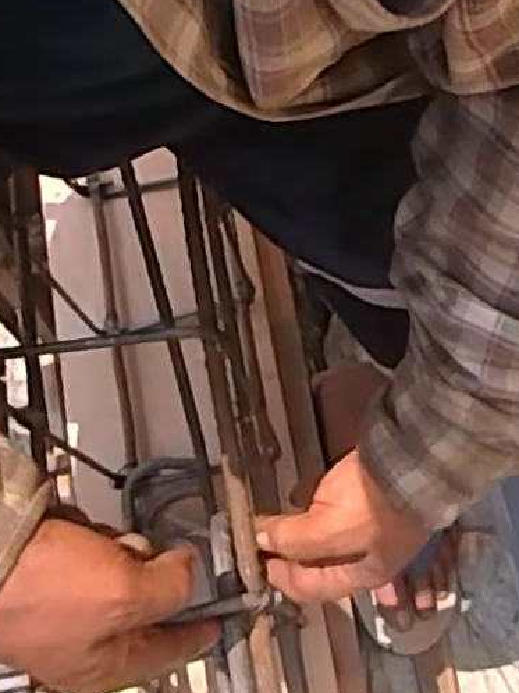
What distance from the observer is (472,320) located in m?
0.36

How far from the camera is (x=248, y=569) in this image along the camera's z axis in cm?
45.3

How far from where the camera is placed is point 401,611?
2.539ft

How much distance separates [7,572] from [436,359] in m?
0.19

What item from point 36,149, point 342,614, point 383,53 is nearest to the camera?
point 383,53

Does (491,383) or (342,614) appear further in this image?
(342,614)

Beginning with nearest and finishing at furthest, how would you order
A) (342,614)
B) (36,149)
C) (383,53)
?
1. (383,53)
2. (36,149)
3. (342,614)

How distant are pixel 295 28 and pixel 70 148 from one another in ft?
0.73

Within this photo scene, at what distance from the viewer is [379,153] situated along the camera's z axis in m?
0.49

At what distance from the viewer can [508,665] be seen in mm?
814

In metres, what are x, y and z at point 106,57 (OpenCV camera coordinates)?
(-0.062, -0.117, 0.356)

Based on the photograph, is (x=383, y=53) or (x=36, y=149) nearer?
(x=383, y=53)

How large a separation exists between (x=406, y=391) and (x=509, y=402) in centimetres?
5.0

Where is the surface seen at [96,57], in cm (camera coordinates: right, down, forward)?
(-6.5, -11.6, 35.4)

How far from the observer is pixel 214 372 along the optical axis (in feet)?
1.63

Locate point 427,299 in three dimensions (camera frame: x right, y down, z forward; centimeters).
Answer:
(7.3, -2.0, 37.6)

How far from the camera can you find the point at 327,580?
449 millimetres

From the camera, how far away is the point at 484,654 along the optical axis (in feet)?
2.69

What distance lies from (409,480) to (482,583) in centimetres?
49.5

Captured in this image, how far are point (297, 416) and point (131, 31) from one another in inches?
20.56

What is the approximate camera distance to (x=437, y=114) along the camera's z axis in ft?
1.16

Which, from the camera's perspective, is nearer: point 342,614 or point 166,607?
point 166,607

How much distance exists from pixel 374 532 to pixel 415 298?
4.33 inches
